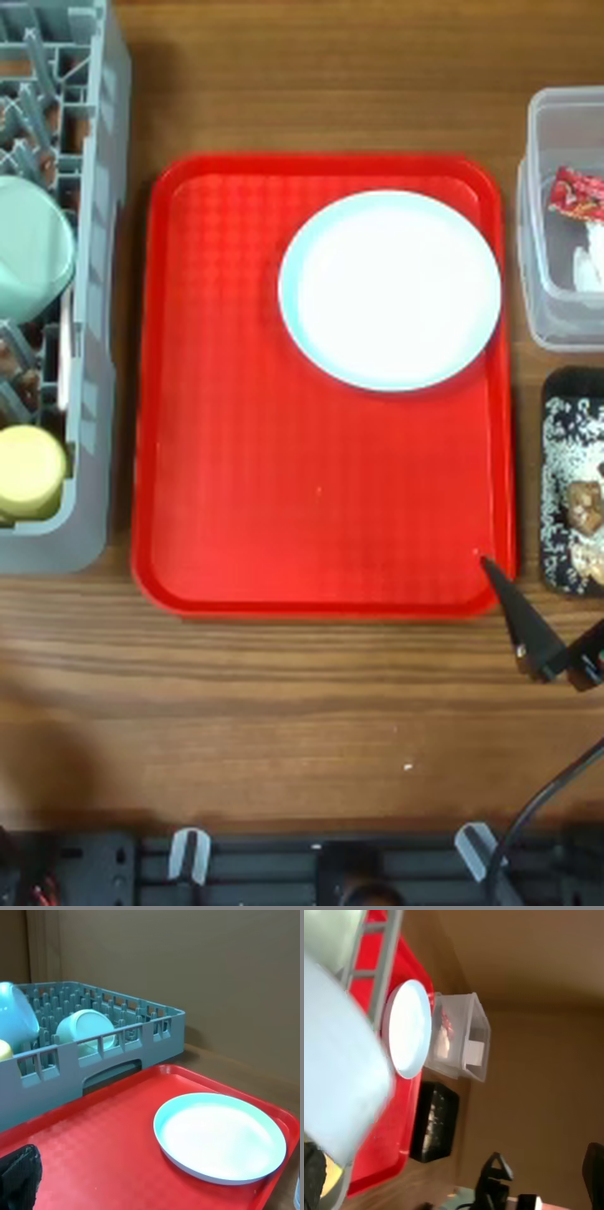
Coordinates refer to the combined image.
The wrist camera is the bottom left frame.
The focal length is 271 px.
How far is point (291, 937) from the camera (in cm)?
52.8
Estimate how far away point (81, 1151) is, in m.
0.347
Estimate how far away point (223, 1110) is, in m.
0.450
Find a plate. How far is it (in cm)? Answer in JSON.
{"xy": [219, 1135], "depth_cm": 39.6}
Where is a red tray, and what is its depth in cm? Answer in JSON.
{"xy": [74, 1152], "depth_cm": 34.3}
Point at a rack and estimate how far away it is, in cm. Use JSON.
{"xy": [116, 1047], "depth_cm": 50.8}
